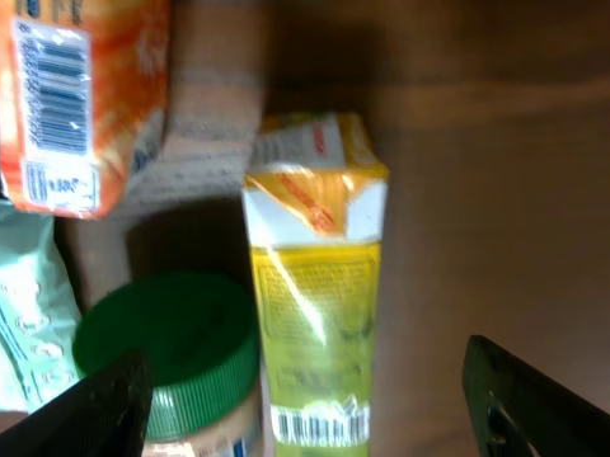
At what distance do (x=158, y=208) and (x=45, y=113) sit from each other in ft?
0.240

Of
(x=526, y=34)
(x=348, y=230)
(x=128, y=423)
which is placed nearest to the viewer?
(x=128, y=423)

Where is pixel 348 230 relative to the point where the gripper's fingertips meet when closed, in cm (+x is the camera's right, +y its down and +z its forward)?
(1.3, -3.4, 1.6)

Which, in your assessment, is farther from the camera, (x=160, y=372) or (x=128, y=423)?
(x=160, y=372)

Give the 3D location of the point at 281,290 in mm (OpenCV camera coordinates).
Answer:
(-7, 18, 117)

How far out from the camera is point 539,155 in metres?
0.161

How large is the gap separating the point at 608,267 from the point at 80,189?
0.215 metres

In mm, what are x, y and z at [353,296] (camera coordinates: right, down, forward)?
(14, 20, 120)

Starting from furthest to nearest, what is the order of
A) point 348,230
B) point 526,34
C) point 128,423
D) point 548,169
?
point 548,169 > point 526,34 > point 348,230 > point 128,423

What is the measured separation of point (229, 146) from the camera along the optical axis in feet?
0.508

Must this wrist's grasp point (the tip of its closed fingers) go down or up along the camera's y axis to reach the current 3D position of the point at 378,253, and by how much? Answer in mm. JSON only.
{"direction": "up", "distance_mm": 28}

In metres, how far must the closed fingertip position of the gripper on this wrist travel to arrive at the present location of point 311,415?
0.058

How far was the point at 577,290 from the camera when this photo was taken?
0.194 metres

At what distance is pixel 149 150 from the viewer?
0.129 metres

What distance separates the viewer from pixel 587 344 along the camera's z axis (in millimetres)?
212

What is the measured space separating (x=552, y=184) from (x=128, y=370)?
0.167m

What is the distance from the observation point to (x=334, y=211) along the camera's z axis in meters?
0.108

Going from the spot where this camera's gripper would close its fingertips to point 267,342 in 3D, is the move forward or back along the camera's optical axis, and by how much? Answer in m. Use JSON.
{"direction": "forward", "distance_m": 0.033}

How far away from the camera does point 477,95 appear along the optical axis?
14.9 cm

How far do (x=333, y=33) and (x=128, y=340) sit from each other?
0.413 ft

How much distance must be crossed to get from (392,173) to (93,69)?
0.109m

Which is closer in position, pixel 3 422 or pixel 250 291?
pixel 250 291

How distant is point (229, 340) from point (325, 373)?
0.035 metres

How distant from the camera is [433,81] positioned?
0.480ft

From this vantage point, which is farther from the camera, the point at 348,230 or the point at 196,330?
the point at 196,330

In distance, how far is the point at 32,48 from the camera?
0.089 meters

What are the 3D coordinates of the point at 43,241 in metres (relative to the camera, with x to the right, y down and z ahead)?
(-0.097, 0.005, 0.151)
